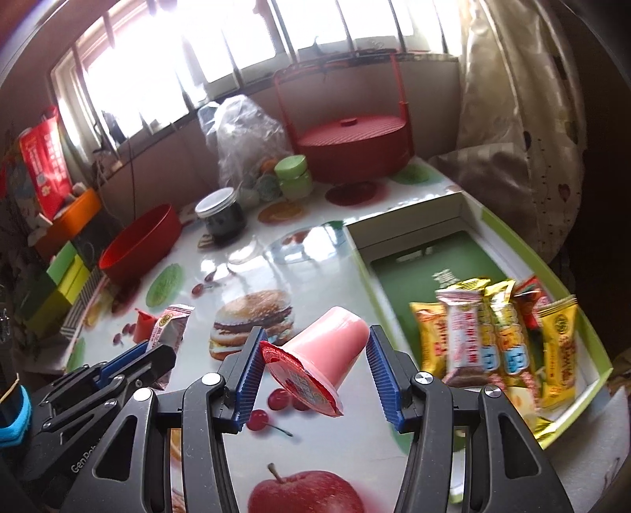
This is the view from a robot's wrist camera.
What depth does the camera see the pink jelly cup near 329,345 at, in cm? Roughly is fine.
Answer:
10cm
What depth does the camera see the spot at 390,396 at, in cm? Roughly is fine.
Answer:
8cm
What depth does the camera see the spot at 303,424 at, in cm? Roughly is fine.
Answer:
15cm
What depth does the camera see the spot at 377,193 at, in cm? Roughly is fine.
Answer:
34cm
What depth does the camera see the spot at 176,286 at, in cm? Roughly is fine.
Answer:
31cm
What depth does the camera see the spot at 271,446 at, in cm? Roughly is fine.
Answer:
14cm
